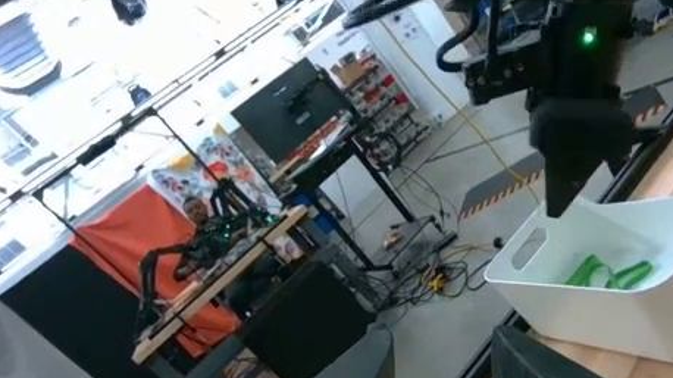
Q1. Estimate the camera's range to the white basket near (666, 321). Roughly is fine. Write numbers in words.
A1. thirty-one centimetres

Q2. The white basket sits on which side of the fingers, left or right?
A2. right

